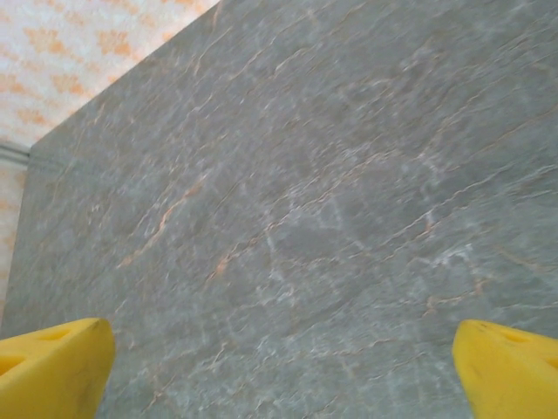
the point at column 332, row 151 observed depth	291 millimetres
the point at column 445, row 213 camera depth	230 millimetres
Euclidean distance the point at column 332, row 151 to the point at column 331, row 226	65 millimetres
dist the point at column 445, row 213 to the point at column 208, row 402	260 millimetres
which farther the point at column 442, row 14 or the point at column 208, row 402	the point at column 208, row 402
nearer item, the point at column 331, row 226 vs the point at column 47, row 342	the point at column 47, row 342
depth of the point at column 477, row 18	246 millimetres
